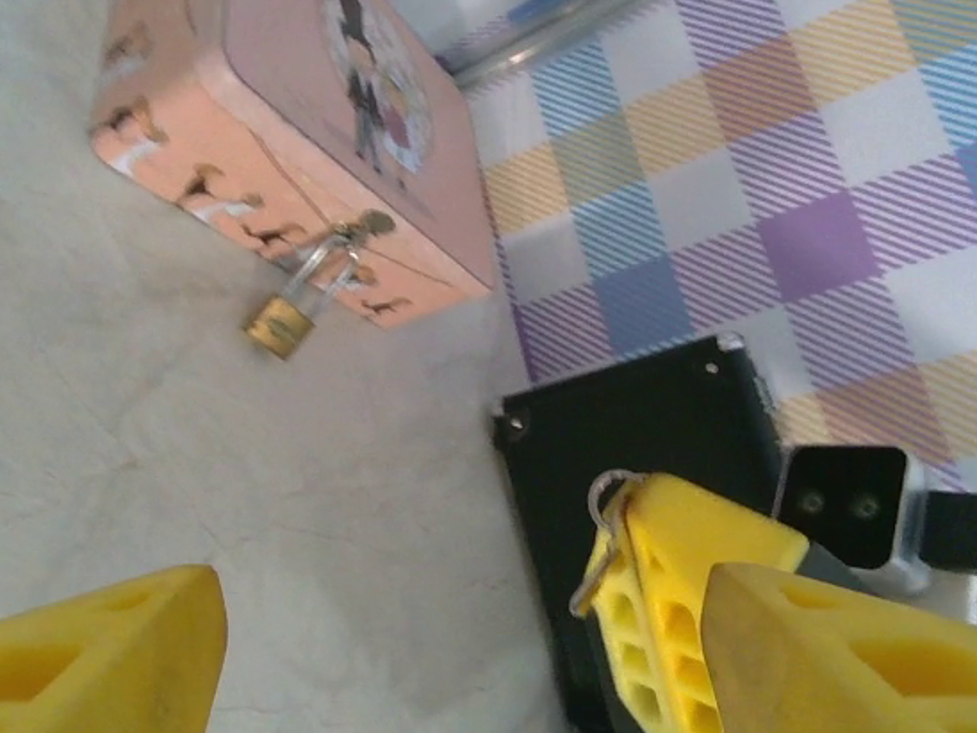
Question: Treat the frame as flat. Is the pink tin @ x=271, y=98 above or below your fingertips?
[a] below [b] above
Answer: b

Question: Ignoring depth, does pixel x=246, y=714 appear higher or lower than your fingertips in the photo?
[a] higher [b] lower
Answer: b

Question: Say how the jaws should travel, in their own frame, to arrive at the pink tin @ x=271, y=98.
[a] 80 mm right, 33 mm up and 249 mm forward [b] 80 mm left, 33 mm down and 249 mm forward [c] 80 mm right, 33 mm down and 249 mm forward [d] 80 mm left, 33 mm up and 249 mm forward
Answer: d

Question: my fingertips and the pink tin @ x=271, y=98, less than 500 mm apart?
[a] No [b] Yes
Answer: b

